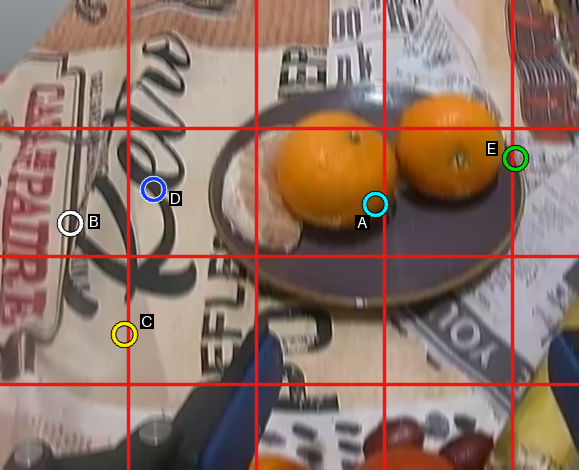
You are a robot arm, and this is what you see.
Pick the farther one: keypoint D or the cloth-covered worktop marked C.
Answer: Keypoint D
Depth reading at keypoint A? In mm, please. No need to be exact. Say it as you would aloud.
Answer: Two hundred fifty millimetres
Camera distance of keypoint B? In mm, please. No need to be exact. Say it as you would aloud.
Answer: Three hundred seven millimetres
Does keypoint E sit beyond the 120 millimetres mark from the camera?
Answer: Yes
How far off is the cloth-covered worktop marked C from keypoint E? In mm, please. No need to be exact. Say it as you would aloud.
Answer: Two hundred sixty millimetres
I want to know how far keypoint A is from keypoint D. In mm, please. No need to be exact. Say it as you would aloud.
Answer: One hundred fifty-six millimetres
